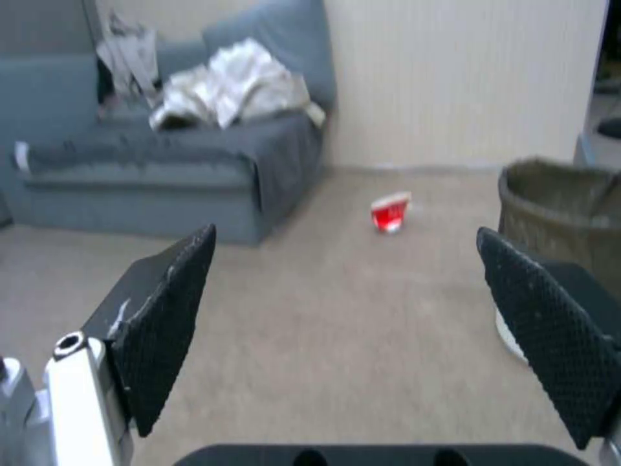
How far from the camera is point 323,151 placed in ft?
5.667

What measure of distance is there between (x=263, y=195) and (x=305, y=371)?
0.505m

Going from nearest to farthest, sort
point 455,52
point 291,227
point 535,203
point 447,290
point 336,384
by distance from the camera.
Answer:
point 336,384
point 535,203
point 447,290
point 291,227
point 455,52

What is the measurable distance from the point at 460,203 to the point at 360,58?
71.8cm

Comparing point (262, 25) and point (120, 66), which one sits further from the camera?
point (120, 66)

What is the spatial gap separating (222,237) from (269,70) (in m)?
0.534

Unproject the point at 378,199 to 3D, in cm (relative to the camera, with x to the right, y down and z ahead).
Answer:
(28.4, -11.4, 133.2)

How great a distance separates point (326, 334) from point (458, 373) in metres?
0.274

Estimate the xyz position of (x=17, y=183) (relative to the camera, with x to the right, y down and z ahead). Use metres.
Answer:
(-1.318, -0.178, 1.420)

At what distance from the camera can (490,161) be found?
1.527 metres

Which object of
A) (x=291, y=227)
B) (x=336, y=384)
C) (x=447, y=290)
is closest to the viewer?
(x=336, y=384)

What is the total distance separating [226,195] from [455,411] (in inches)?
31.92

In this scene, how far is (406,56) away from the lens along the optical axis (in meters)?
1.489

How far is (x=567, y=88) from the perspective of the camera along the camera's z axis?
1362 millimetres

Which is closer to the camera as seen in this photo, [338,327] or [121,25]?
[338,327]

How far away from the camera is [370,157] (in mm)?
1676

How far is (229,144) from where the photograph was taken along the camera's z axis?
1.035m

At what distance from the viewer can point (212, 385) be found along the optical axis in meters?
0.625

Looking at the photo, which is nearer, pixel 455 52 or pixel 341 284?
pixel 341 284

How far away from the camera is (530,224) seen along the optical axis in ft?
1.813

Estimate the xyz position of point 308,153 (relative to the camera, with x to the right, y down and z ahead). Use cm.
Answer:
(-0.5, -26.6, 136.5)

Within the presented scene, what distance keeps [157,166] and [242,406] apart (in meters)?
0.792

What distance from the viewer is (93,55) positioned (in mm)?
1721
